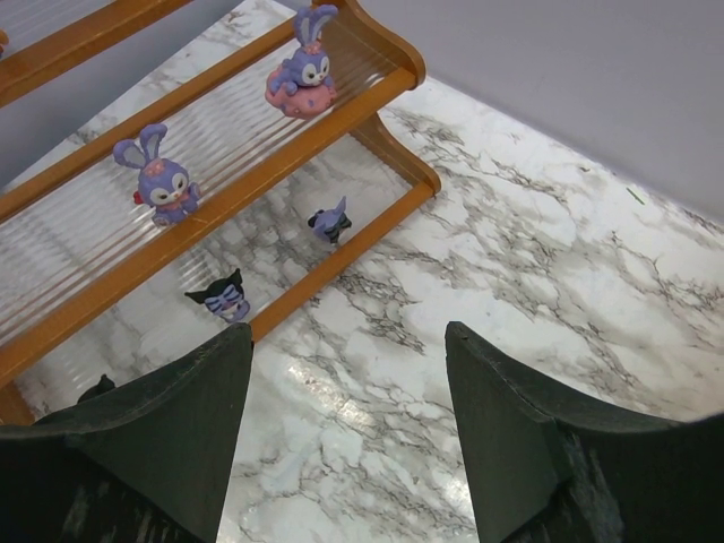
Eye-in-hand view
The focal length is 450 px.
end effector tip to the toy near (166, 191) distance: 22.4 centimeters.
